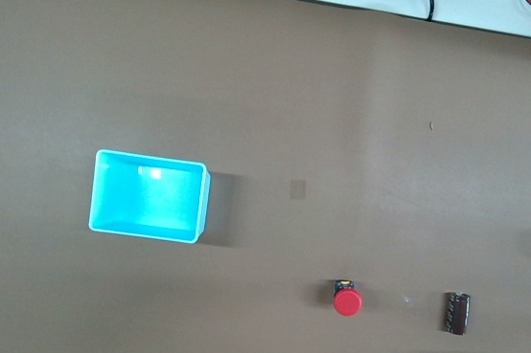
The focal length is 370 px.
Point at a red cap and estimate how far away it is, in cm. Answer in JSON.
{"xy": [347, 301], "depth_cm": 50.9}
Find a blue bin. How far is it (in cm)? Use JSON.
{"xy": [147, 196], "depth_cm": 55.8}
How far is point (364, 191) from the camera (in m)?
0.575
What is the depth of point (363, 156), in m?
0.571
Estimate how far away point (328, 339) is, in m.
0.586
